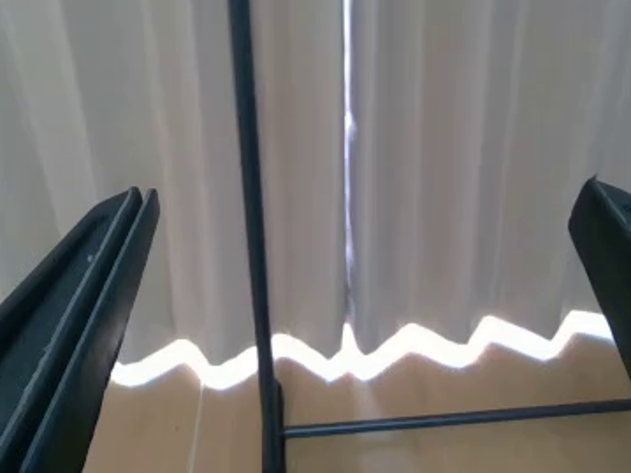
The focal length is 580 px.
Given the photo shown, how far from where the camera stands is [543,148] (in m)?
0.94

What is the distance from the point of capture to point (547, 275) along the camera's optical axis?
105.9cm

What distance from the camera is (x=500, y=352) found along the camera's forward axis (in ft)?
3.68

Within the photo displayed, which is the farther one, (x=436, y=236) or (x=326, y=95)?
(x=436, y=236)

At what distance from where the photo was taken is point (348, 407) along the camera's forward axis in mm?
1031

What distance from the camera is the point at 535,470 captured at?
2.976 ft

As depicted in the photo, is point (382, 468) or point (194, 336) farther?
point (194, 336)

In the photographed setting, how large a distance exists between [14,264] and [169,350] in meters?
0.32

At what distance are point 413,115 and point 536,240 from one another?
333 millimetres

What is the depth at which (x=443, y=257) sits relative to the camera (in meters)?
1.03

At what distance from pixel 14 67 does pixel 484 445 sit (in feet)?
3.10

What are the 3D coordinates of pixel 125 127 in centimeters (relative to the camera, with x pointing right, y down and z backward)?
(-29.5, -17.0, -88.9)

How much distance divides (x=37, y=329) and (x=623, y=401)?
108.1 centimetres

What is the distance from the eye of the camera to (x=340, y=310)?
106.6cm

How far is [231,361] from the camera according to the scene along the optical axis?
3.628 ft

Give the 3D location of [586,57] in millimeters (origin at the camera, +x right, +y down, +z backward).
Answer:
(406, -270, -852)

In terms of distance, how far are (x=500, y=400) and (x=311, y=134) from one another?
58.1cm

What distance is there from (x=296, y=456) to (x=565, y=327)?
0.59 metres

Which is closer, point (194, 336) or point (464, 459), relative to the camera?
point (464, 459)

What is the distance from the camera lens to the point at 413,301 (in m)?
1.09

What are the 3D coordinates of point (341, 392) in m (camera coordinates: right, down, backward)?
(0.047, 0.287, -1.058)
